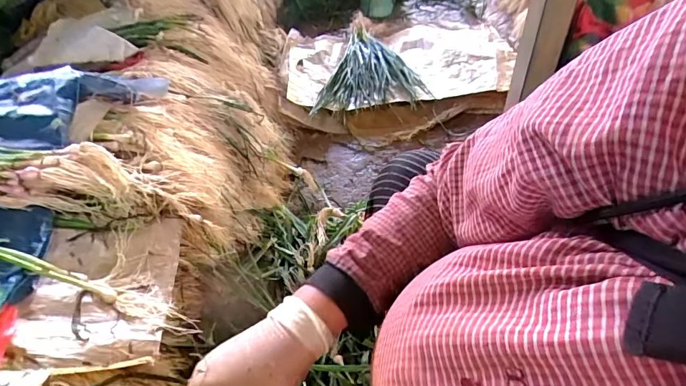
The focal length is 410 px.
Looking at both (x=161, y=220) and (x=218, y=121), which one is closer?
(x=161, y=220)

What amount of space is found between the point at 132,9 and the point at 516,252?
1055mm

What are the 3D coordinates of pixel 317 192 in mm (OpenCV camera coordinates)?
(-71, -2, 1134)

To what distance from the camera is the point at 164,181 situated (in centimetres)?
62.2

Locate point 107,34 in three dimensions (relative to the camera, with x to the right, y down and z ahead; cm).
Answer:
(-49.7, -33.6, 87.2)

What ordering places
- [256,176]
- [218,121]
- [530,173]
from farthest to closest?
[256,176] > [218,121] > [530,173]

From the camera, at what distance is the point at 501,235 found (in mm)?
297

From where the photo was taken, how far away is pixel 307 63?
1.45 meters

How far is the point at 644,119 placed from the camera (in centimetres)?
17.8

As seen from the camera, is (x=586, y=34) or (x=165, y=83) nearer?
(x=165, y=83)

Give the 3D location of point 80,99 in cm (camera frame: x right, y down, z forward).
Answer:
(-42.7, -15.3, 67.5)

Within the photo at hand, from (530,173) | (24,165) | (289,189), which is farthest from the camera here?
(289,189)

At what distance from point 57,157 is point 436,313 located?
1.899ft

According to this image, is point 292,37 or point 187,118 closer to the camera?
point 187,118

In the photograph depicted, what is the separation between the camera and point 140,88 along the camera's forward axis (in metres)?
0.73

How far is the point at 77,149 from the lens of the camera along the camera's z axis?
60.3 cm

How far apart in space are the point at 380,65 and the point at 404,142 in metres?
0.32

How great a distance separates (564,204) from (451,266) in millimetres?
92

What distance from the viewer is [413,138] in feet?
4.11

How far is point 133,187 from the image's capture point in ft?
1.95

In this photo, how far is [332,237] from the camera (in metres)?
0.83

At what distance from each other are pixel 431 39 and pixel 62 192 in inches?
51.13

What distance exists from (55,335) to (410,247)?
37.9 cm
